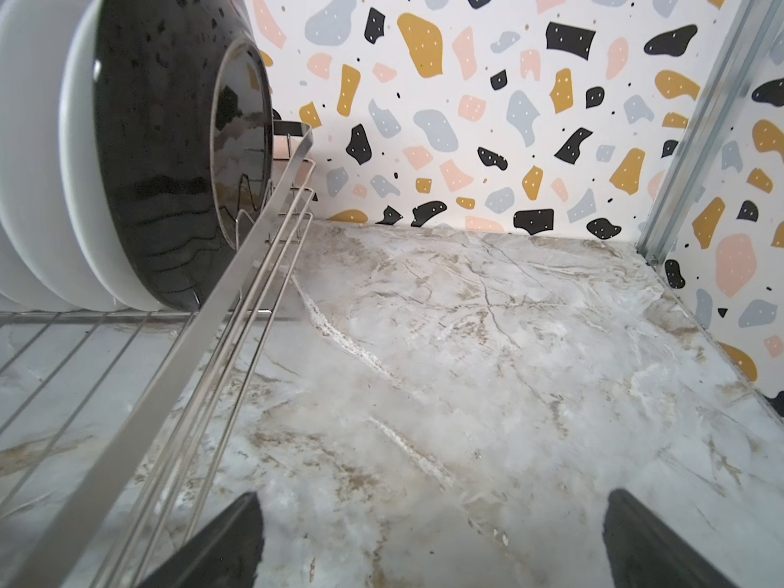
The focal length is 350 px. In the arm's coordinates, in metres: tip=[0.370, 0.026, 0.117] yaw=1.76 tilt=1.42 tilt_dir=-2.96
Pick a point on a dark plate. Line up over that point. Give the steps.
Dark plate: pixel (184, 118)
Spot straight below the gripper: below the picture
Gap right in the picture ≈ -0.134 m
Gap up in the picture ≈ 0.159 m
Picture right, in the arm's axes = (cos(yaw), sin(yaw)) = (cos(1.76), sin(1.76)) = (-0.188, 0.982)
Picture up, in the arm's axes = (-sin(yaw), cos(yaw)) = (-0.982, -0.188)
Move = gap right × picture right + gap up × picture up = -0.134 × (-0.188, 0.982) + 0.159 × (-0.982, -0.188) = (-0.131, -0.161) m
Target = tip + move = (0.370, 0.026) + (-0.131, -0.161) = (0.239, -0.135) m
Distance to move = √((-0.131)² + (-0.161)²) = 0.208 m
Lined up before moving (within 0.02 m)? 0.208 ≥ 0.02, so no
